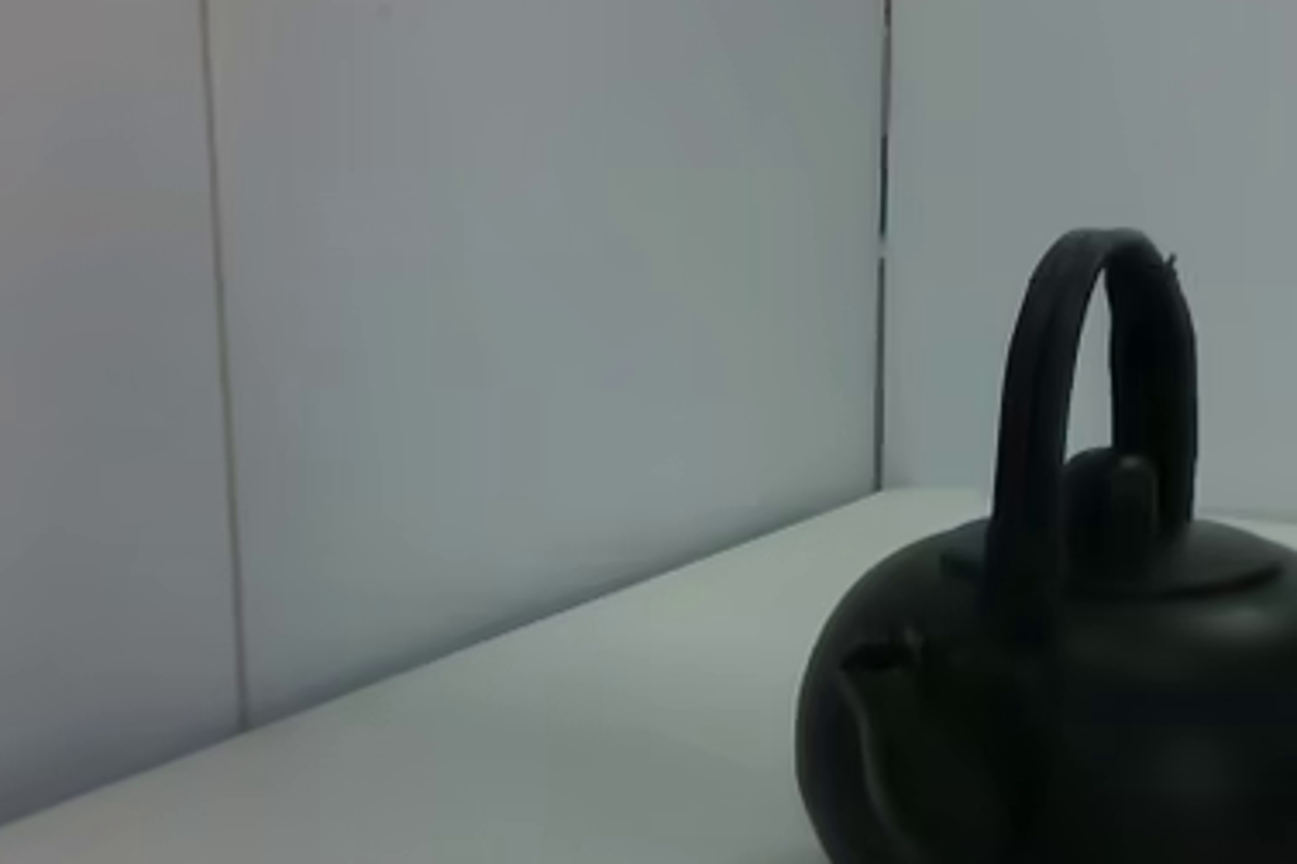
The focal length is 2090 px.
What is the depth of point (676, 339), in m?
0.828
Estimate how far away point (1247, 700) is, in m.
0.421
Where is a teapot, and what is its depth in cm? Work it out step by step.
Location: (1112, 734)
Edge pixels: (813, 818), (1279, 543)
Span in the image = √((1279 - 813)² + (818 - 543)²) = 541 px
Real span ≈ 11.8 cm
Distance from the camera = focal length · real span / span in the image = 2090 · 11.8 / 541 = 45.6 cm
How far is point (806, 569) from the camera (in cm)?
83.6
